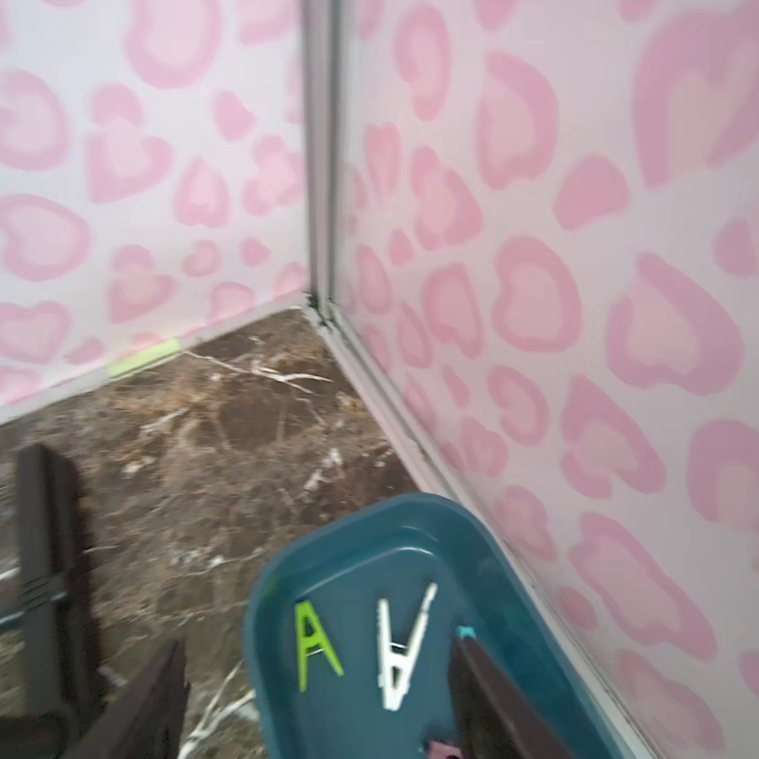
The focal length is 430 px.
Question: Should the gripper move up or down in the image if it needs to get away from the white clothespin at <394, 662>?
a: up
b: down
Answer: a

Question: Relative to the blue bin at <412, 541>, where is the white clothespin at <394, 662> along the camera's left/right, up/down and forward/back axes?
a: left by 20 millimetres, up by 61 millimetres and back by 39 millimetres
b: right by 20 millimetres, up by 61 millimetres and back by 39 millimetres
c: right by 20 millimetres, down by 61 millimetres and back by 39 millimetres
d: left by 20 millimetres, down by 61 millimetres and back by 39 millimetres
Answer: d

